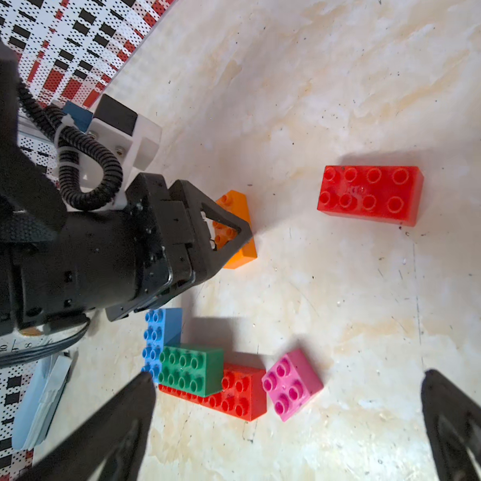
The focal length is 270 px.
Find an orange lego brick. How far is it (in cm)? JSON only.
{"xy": [232, 201], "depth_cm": 25.9}
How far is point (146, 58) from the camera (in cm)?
47.4
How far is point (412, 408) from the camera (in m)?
0.165
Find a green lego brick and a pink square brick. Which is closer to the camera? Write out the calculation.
Green lego brick: at (192, 364), depth ≈ 22.8 cm
Pink square brick: at (291, 379), depth ≈ 19.5 cm
Compare the depths: 19.5 < 22.8
Closer to the camera: pink square brick
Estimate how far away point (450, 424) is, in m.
0.083
